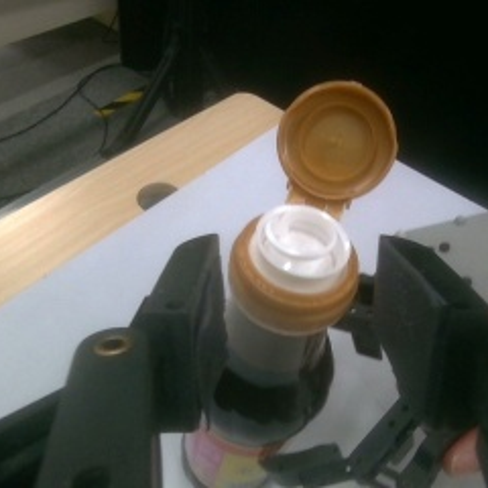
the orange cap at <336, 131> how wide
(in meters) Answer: 0.038 meters.
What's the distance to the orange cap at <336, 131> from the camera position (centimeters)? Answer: 14.7 centimeters.
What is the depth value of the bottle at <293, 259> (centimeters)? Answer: 12.9 centimeters.
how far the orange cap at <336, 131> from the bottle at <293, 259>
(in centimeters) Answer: 4.9 centimeters.
